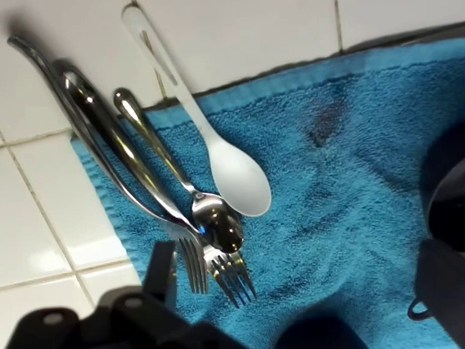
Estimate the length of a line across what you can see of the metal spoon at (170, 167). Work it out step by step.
Physical span ≈ 13.3 cm
Opposite edges: (114, 103), (240, 247)
Apparent span = √((240 − 114)² + (247 − 103)²) = 191 px
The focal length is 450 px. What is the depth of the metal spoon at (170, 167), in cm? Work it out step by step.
Depth = focal length × physical span ÷ apparent span = 450 × 13.3 ÷ 191 = 31.3 cm
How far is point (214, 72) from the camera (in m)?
0.274
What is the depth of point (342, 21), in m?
0.259
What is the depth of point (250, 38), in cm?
26.4
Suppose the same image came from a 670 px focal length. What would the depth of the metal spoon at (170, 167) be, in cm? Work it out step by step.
Depth = focal length × physical span ÷ apparent span = 670 × 13.3 ÷ 191 = 46.7 cm
